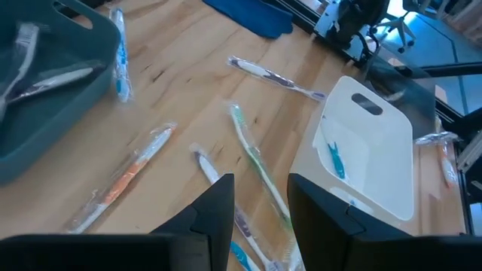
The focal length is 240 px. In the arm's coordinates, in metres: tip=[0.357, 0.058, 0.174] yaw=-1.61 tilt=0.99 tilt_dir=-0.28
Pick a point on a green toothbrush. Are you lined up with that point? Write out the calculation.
Green toothbrush: pixel (256, 161)
Going straight down, the gripper lands at: (191, 250)
Gap right in the picture ≈ 0.074 m
Gap up in the picture ≈ 0.115 m
Picture right, in the arm's axes = (cos(yaw), sin(yaw)) = (cos(-1.61), sin(-1.61)) = (-0.039, -0.999)
Picture up, in the arm's axes = (-sin(yaw), cos(yaw)) = (0.999, -0.039)
Move = gap right × picture right + gap up × picture up = 0.074 × (-0.039, -0.999) + 0.115 × (0.999, -0.039) = (0.112, -0.078) m
Goal = tip + move = (0.357, 0.058) + (0.112, -0.078) = (0.469, -0.020) m
Distance to move = √(0.112² + (-0.078)²) = 0.136 m
Lined up (within 0.02 m)? 0.136 ≥ 0.02, so no
